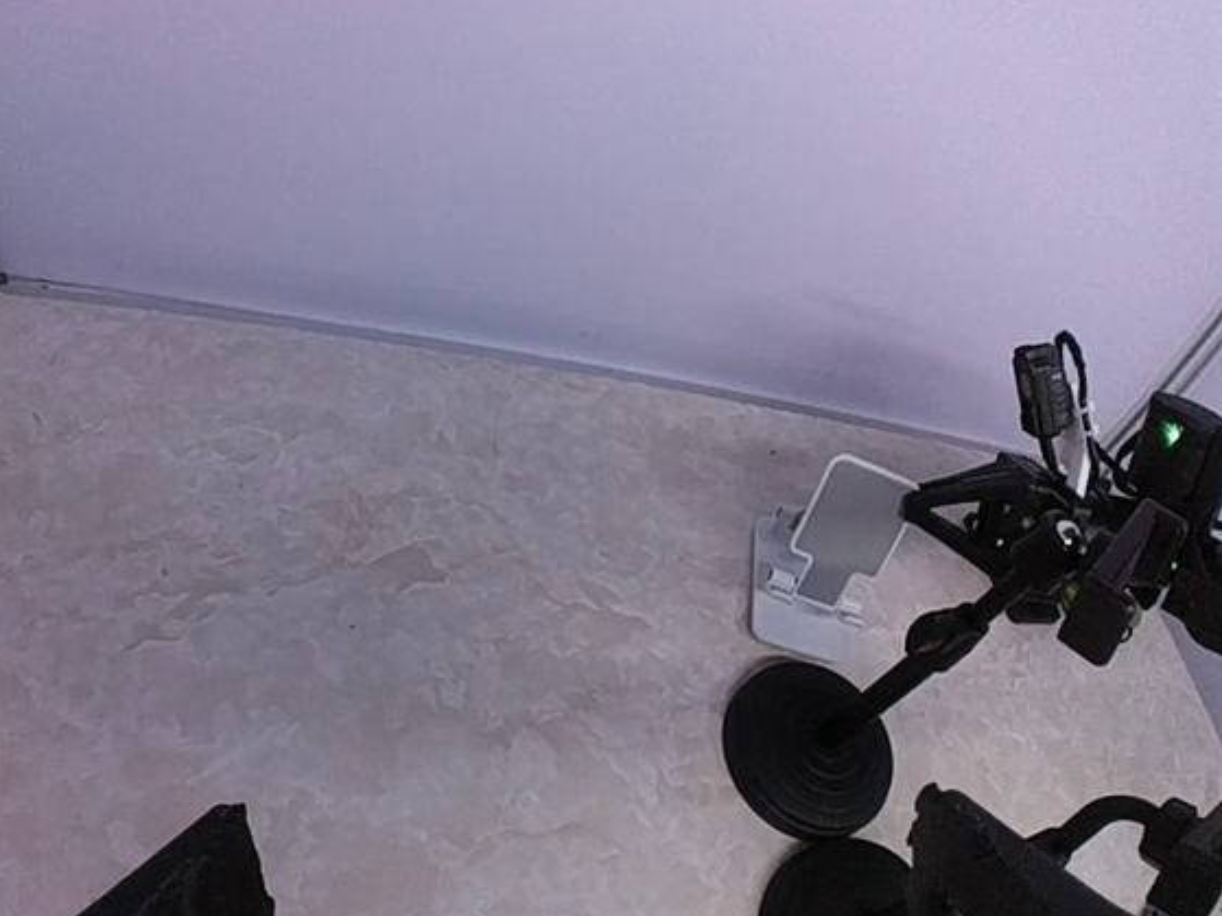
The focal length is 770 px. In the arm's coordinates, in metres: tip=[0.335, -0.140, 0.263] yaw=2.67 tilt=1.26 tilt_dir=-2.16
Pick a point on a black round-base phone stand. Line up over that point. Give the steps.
Black round-base phone stand: at (809, 783)
Where the gripper would land: below the picture
Gap right in the picture ~ 0.218 m
Gap up in the picture ~ 0.120 m
Picture right, in the arm's axes = (cos(yaw), sin(yaw)) = (cos(2.67), sin(2.67)) = (-0.891, 0.454)
Picture up, in the arm's axes = (-sin(yaw), cos(yaw)) = (-0.454, -0.891)
Move = gap right * picture right + gap up * picture up = 0.218 * (-0.891, 0.454) + 0.120 * (-0.454, -0.891) = (-0.249, -0.008) m
New position = tip + move = (0.335, -0.140) + (-0.249, -0.008) = (0.086, -0.148) m
Distance to move = sqrt((-0.249)**2 + (-0.008)**2) = 0.249 m
Lined up to begin with (within 0.02 m)? 0.249 >= 0.02, so no
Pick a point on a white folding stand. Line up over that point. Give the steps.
White folding stand: at (809, 549)
Where the gripper would land: below the picture
Gap right in the picture ~ 0.232 m
Gap up in the picture ~ 0.267 m
Picture right, in the arm's axes = (cos(yaw), sin(yaw)) = (cos(2.67), sin(2.67)) = (-0.891, 0.454)
Picture up, in the arm's axes = (-sin(yaw), cos(yaw)) = (-0.454, -0.891)
Move = gap right * picture right + gap up * picture up = 0.232 * (-0.891, 0.454) + 0.267 * (-0.454, -0.891) = (-0.328, -0.133) m
New position = tip + move = (0.335, -0.140) + (-0.328, -0.133) = (0.007, -0.273) m
Distance to move = sqrt((-0.328)**2 + (-0.133)**2) = 0.354 m
Lined up to begin with (within 0.02 m)? 0.354 >= 0.02, so no
